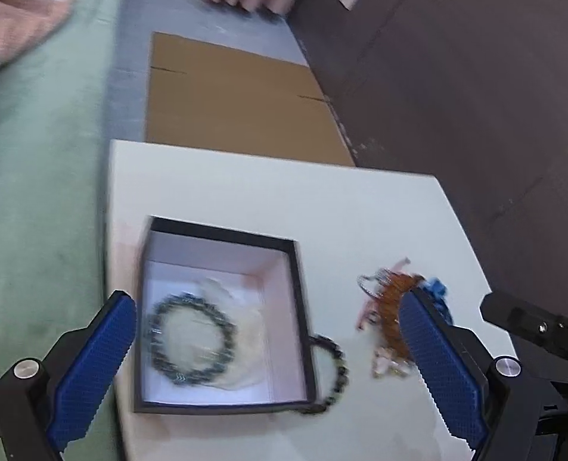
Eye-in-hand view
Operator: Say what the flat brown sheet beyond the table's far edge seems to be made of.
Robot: It seems to be made of cardboard.
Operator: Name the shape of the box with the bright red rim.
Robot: The box's rim is black rather than red, and the box is rectangular.
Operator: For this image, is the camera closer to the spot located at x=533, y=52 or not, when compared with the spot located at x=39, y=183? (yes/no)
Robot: no
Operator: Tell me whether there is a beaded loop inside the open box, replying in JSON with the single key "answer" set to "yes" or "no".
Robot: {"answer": "yes"}
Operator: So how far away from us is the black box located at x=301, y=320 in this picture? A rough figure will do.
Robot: 24 cm
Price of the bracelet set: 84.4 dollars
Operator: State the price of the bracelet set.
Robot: The bracelet set costs 84.4 dollars.
